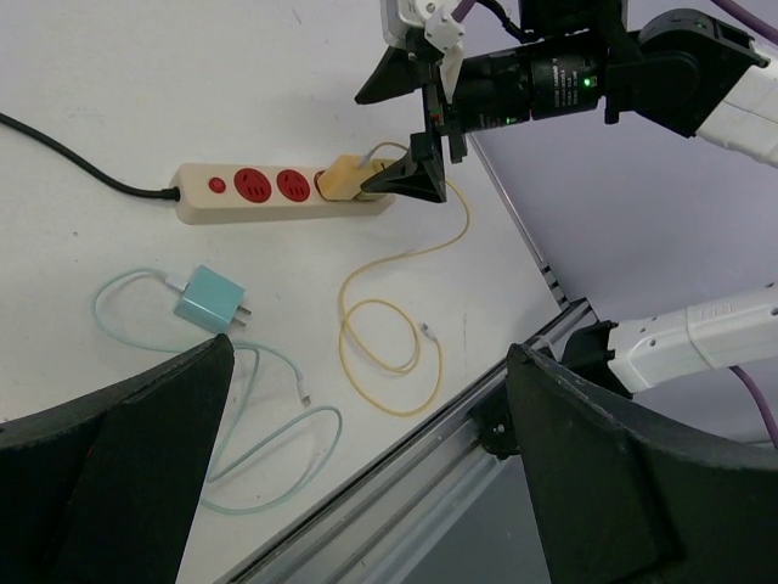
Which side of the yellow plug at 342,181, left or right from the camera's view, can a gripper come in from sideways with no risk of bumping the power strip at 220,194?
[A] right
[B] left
A
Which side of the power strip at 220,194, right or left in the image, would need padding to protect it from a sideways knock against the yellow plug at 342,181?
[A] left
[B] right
B
